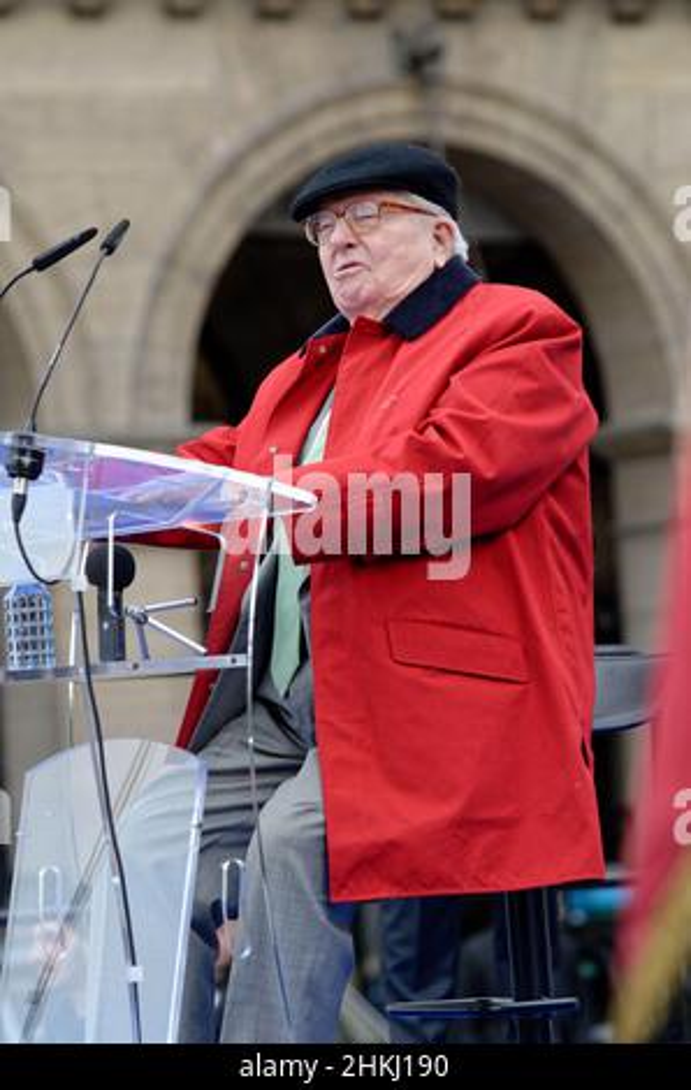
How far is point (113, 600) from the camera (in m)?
8.187
